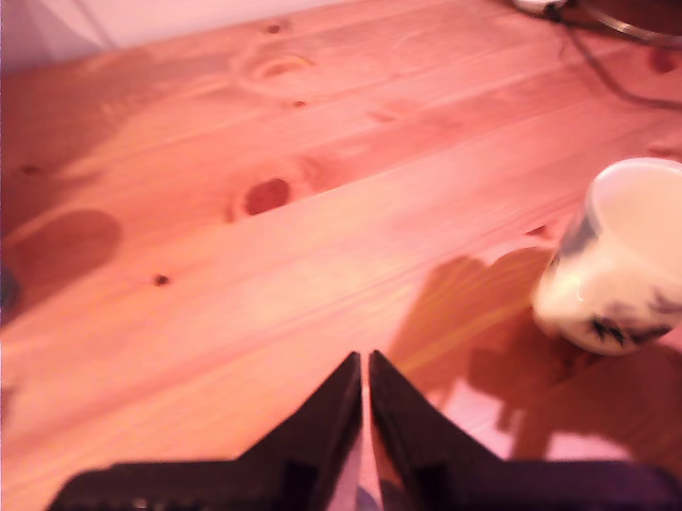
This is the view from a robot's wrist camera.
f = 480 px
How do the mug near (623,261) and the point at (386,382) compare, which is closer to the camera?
the point at (386,382)
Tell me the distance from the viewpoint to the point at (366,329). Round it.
approximately 11 inches
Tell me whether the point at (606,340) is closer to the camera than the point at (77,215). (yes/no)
yes
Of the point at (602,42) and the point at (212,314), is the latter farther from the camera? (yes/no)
no
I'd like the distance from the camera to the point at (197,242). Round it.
approximately 12 inches
